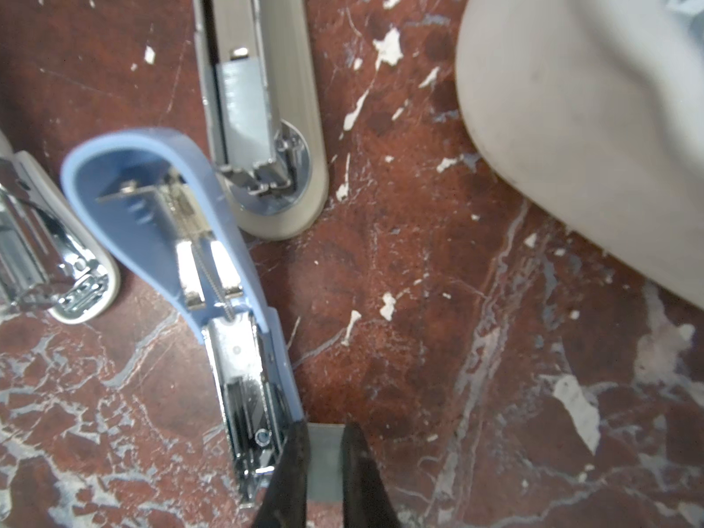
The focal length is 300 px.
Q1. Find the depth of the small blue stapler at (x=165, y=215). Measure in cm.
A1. Along the camera's viewing axis, the small blue stapler at (x=165, y=215) is 6.8 centimeters out.

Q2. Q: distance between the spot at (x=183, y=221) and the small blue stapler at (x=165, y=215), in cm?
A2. distance from the spot at (x=183, y=221) to the small blue stapler at (x=165, y=215) is roughly 0.4 centimeters

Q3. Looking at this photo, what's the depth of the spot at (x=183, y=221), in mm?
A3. Measured from the camera, the spot at (x=183, y=221) is 71 millimeters away.

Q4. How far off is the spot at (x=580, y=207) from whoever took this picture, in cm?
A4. The camera sees the spot at (x=580, y=207) at a depth of 8.3 centimeters.

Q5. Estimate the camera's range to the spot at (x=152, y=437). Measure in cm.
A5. The spot at (x=152, y=437) is at a depth of 10.5 centimeters.

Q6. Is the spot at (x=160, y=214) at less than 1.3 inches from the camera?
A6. nope

